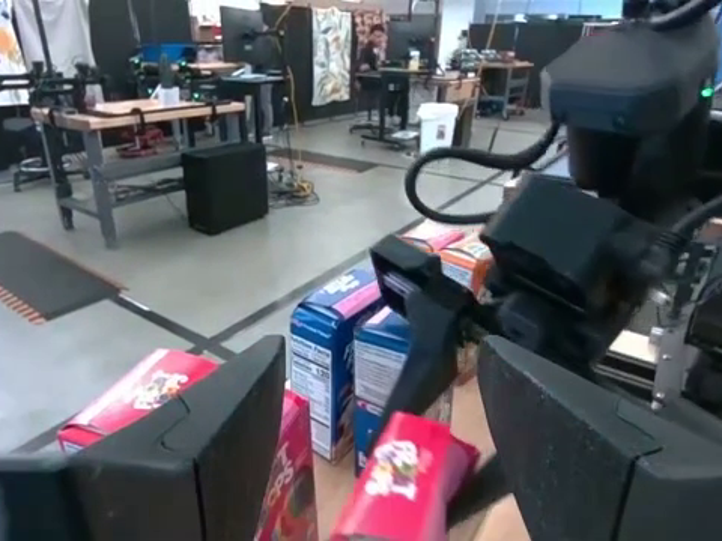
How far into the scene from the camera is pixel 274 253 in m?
3.306

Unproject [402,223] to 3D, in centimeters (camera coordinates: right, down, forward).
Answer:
(32.6, -37.9, 393.7)

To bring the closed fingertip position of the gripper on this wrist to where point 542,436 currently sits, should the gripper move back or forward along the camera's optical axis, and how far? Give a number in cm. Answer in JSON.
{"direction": "back", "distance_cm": 3.0}

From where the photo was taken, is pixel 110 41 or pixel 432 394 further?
pixel 110 41

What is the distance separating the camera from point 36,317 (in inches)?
94.58

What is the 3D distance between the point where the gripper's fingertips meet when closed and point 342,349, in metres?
0.209

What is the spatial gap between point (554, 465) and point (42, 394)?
2.270m

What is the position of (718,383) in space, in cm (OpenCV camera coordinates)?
(44.5, 14.2, 61.6)

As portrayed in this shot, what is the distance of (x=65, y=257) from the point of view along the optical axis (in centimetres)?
308.9

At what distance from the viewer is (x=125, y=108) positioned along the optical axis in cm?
327.4

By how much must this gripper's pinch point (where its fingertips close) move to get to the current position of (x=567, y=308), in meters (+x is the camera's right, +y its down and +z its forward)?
(0.084, -0.003, 0.106)

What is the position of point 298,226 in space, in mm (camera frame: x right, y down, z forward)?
(-491, -344, 3789)

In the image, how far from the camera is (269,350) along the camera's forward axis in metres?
0.095

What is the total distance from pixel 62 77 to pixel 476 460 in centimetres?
400.3

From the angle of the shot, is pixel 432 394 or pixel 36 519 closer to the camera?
pixel 36 519

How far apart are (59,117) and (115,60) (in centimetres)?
142.0

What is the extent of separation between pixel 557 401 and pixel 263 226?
3.788 m

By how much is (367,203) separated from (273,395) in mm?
4279

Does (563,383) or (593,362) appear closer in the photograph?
(563,383)

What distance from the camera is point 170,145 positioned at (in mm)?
4336

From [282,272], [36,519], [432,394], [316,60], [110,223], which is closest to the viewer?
[36,519]

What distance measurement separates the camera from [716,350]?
2.027ft

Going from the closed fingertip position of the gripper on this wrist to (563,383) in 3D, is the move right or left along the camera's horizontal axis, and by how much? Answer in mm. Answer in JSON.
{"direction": "right", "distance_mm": 27}

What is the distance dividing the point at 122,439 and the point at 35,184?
5479 mm

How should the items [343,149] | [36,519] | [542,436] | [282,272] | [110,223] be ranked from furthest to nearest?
[343,149] > [110,223] > [282,272] > [542,436] > [36,519]

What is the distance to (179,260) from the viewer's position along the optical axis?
3123 millimetres

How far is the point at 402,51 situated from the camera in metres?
6.182
